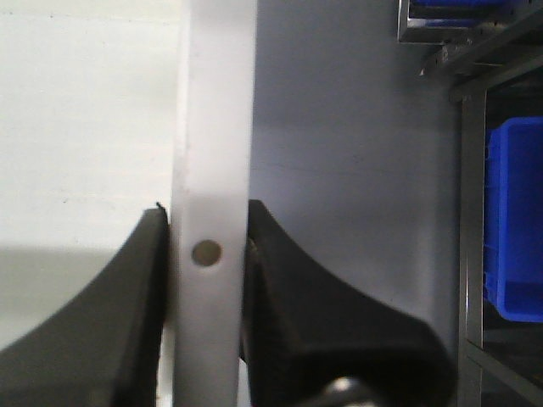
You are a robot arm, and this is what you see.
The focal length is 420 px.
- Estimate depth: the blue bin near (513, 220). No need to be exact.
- It's 95 cm away.
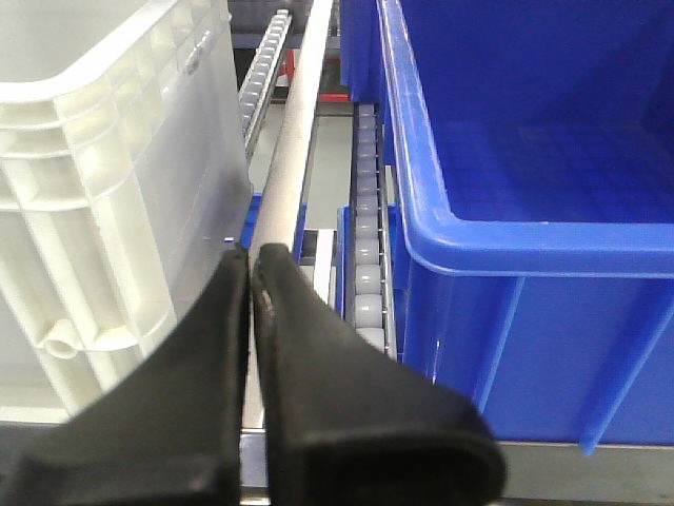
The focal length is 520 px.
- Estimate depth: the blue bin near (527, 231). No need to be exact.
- It's 20 cm away.
